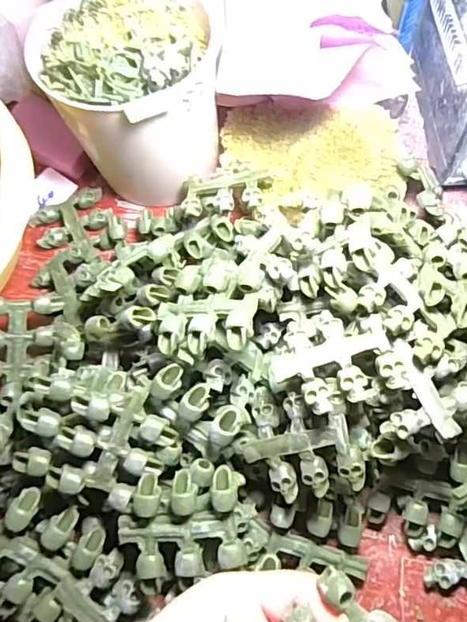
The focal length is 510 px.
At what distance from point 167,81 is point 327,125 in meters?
0.138

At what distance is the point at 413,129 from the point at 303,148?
0.383 feet

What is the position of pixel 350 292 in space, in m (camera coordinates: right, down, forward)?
(0.066, -0.011, 0.278)

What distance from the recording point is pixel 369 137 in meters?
0.370

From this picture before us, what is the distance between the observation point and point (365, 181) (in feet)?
1.167

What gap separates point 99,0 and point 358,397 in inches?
11.43

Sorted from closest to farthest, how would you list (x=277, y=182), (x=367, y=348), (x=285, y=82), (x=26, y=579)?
1. (x=367, y=348)
2. (x=26, y=579)
3. (x=285, y=82)
4. (x=277, y=182)

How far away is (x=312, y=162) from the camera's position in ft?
1.179

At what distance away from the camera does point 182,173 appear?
0.376 m

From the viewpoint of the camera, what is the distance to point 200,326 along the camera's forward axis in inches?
10.44

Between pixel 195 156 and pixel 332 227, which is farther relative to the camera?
pixel 195 156

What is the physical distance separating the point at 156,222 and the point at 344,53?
171 mm

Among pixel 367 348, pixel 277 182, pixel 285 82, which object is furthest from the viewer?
pixel 277 182

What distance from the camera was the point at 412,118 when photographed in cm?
41.6

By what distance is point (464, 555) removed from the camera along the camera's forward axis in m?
0.289

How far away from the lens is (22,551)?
11.27 inches

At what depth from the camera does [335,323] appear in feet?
0.905

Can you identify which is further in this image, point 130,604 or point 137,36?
point 137,36

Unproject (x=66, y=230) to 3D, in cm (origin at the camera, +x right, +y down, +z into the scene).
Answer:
(-12.5, -6.3, 39.0)

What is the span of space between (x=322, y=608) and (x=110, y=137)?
281 mm

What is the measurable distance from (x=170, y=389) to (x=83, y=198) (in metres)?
0.195

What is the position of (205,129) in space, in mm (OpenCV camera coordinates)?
(-19, -131, 357)

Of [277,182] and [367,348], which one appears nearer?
[367,348]
